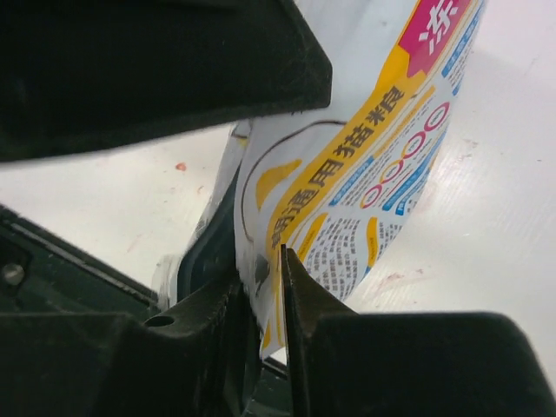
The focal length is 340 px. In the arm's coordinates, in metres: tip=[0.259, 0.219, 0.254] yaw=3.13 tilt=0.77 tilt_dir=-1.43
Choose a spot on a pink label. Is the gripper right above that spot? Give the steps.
Pink label: pixel (433, 23)
Going straight down, the gripper lands at: (305, 204)
Error right in the picture: about 0.064 m
Error up in the picture: about 0.088 m
Picture right, in the arm's axes = (cos(yaw), sin(yaw)) = (cos(3.13), sin(3.13)) = (-1.000, 0.012)
Picture up, in the arm's axes = (-sin(yaw), cos(yaw)) = (-0.012, -1.000)
Move = error right * picture right + error up * picture up = 0.064 * (-1.000, 0.012) + 0.088 * (-0.012, -1.000) = (-0.065, -0.087) m
Target = tip + move = (0.259, 0.219) + (-0.065, -0.087) = (0.194, 0.132) m
Length of the move = sqrt((-0.065)^2 + (-0.087)^2) = 0.109 m
Lined up (within 0.02 m)? 0.109 >= 0.02, so no
